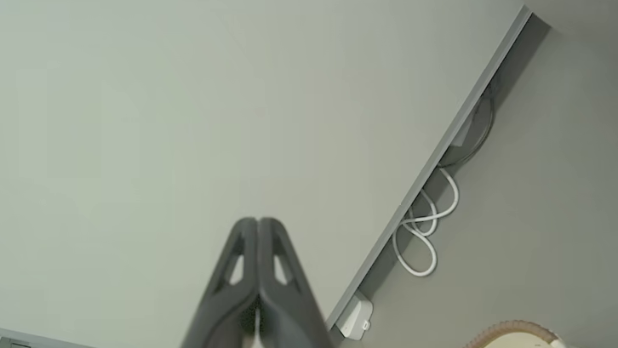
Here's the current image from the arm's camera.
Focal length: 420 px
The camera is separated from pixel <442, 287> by 29.1 in.
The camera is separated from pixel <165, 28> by 22.9 in.
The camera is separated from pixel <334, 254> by 32.1 in.
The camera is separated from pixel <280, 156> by 27.5 in.
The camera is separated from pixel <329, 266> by 32.5 in.
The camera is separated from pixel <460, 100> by 28.5 in.
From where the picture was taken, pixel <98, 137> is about 24.6 in away.
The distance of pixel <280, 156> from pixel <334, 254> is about 9.5 in.
